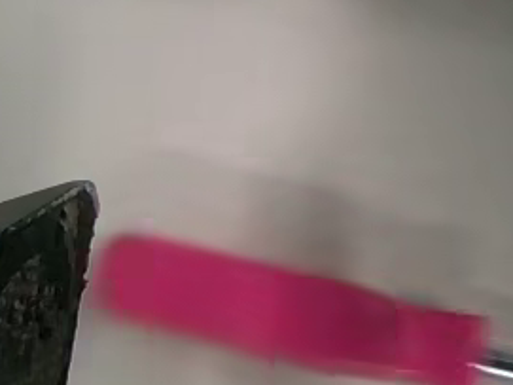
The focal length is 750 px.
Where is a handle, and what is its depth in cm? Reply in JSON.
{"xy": [286, 317], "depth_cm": 15.8}
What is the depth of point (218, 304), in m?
0.159
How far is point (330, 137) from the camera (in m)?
0.173
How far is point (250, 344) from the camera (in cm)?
15.5
